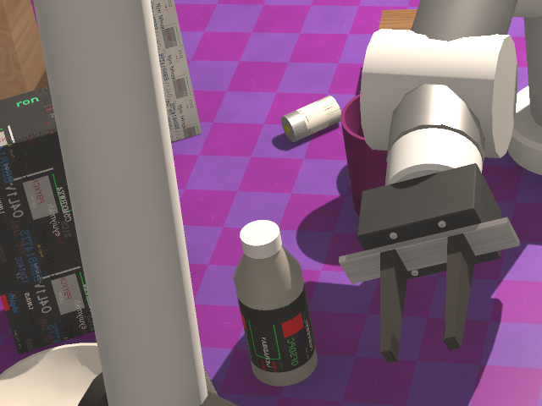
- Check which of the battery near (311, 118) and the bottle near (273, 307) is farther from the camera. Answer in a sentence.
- The battery is farther.
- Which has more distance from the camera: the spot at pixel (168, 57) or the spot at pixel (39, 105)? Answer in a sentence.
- That's the spot at pixel (168, 57).
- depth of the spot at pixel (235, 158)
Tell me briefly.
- Somewhere near 1.70 m.
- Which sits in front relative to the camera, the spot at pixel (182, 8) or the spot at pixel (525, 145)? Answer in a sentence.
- Pretty sure it's the spot at pixel (525, 145).
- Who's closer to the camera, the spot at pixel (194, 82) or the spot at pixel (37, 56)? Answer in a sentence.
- The nearer one is the spot at pixel (194, 82).
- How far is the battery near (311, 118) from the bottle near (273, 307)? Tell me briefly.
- Around 0.33 m.
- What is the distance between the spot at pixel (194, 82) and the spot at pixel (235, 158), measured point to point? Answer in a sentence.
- They're about 0.14 m apart.
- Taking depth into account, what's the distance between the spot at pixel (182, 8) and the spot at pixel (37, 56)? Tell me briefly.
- 0.94 m or so.
